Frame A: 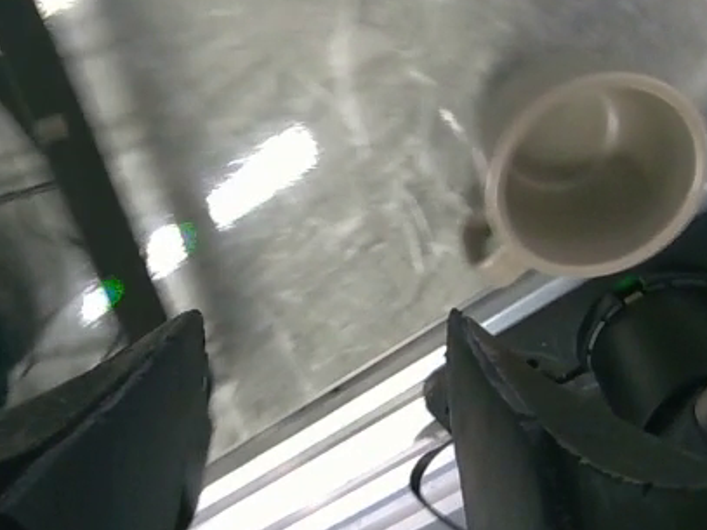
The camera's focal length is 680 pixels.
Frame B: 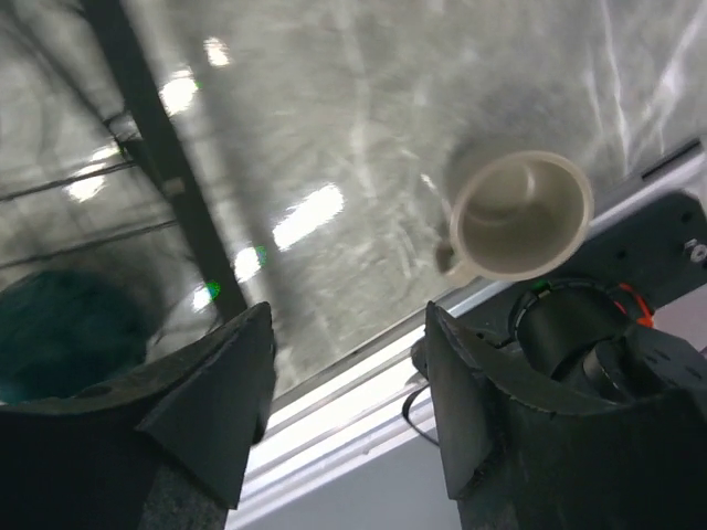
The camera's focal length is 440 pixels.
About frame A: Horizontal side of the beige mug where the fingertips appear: left
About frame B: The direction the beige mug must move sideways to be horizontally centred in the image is left.
